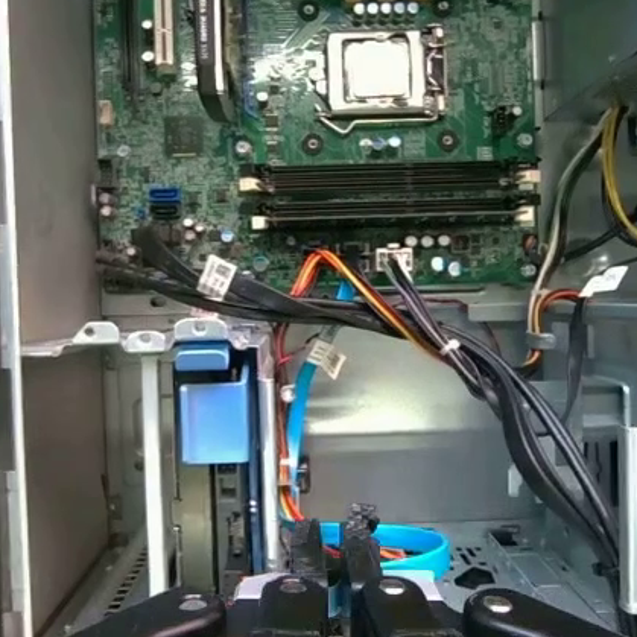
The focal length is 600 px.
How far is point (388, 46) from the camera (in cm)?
33.1
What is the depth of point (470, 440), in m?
0.356
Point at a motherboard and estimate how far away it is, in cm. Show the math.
Location: (310, 93)
Edge pixels: (98, 112), (534, 112)
Size in the image = 534 - 98 = 436 px
True size ≈ 24.3 cm
Depth = focal length * true size / size in the image = 600 * 24.3 / 436 = 33.4 cm
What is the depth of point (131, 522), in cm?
35.0
